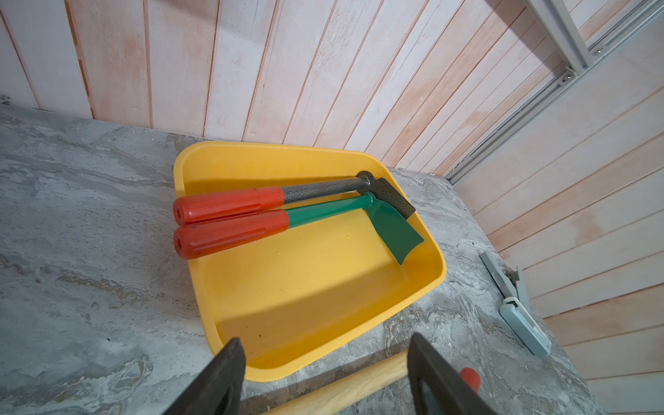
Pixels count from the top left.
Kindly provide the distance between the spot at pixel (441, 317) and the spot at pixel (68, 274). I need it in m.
0.481 m
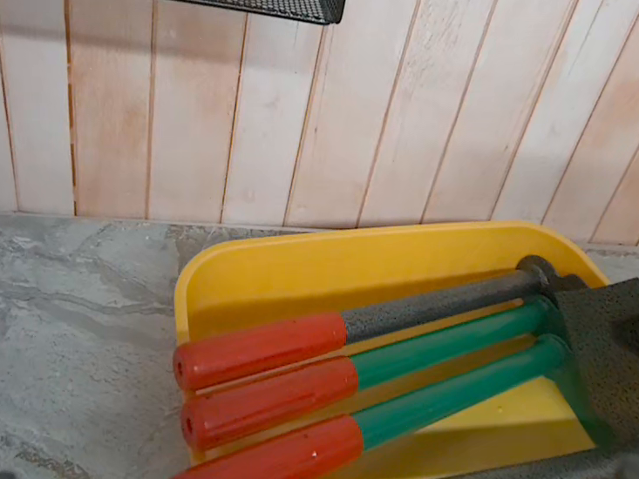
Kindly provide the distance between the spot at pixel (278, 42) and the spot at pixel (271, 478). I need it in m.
0.313 m
